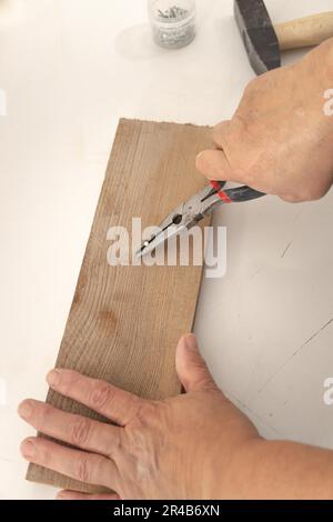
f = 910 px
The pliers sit 67.5 centimetres from the camera.
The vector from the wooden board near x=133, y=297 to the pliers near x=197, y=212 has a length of 7.9 centimetres.
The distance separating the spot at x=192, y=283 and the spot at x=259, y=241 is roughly 6.5 centimetres.
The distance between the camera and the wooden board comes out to 68.2 centimetres.
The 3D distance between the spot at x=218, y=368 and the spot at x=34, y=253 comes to 17.4 centimetres.
